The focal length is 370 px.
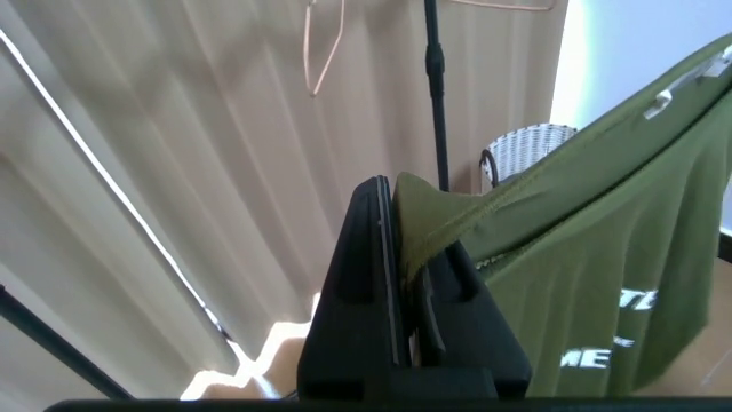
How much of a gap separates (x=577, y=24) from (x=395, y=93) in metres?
0.71

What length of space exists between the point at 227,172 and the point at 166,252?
0.23 meters

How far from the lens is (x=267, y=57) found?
29.57 inches

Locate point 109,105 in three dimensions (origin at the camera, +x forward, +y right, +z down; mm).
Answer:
(659, -439, -168)

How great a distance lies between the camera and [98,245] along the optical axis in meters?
0.78

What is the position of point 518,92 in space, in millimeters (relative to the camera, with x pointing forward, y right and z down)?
(1245, 528, -365)

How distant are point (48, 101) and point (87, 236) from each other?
29.1cm

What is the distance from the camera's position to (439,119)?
2.343 ft

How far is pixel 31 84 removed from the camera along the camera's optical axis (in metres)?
0.58

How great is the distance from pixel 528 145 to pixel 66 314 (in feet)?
3.94

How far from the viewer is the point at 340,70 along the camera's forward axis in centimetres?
85.9

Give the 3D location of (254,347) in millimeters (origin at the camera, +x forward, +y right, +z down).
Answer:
(1123, -315, 436)

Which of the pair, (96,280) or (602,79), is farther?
(602,79)

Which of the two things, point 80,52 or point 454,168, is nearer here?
point 80,52

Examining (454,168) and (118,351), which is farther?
(454,168)

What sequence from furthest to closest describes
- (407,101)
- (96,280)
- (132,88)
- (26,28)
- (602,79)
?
(602,79) → (407,101) → (96,280) → (132,88) → (26,28)

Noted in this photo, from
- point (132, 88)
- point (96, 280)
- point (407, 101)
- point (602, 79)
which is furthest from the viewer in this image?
point (602, 79)

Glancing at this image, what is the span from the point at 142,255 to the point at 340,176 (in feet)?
1.62

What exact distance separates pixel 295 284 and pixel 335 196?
0.946ft

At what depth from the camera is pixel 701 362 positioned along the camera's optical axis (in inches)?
35.06

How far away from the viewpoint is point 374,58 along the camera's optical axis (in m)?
0.89

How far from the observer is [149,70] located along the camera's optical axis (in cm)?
66.5

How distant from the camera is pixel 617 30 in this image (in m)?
1.12
